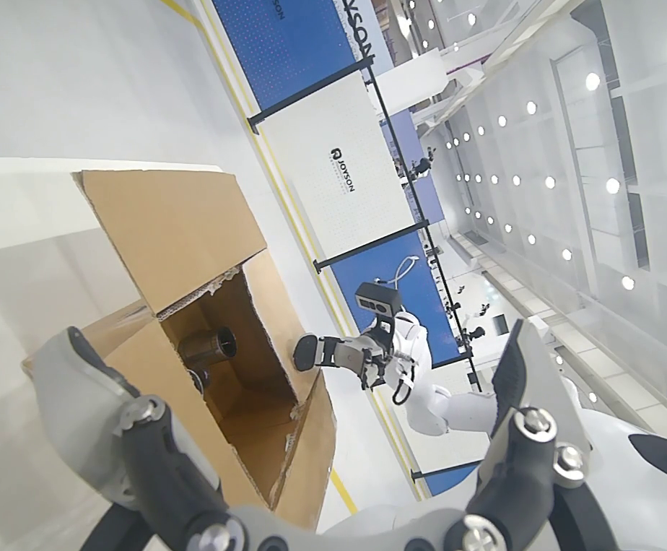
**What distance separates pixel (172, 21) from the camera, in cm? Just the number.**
250.0

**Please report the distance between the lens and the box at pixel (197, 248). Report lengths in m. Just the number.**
0.374

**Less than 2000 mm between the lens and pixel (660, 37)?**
Nope.

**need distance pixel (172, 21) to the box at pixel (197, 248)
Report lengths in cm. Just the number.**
290.5

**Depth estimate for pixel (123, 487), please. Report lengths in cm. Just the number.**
7.8

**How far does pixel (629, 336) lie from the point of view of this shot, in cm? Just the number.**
519.0

